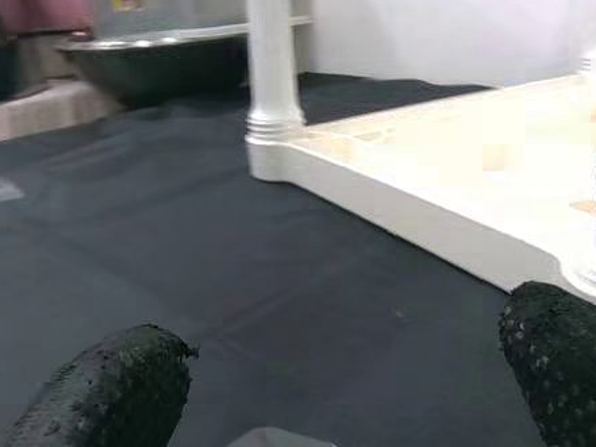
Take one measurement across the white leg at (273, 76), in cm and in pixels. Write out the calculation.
Actual size ≈ 3.5 cm
Endpoints: (250, 76), (294, 76)
Size in the image = 294 - 250 = 44 px
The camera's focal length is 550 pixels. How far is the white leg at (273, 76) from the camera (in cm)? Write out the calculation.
Distance from the camera = focal length × actual size / size in the image = 550 × 3.5 / 44 = 43.8 cm
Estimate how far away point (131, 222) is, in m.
0.38
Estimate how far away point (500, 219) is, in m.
0.28
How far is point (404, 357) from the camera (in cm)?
23.5
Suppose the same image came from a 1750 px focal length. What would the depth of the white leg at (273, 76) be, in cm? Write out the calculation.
Distance from the camera = focal length × actual size / size in the image = 1750 × 3.5 / 44 = 139.2 cm
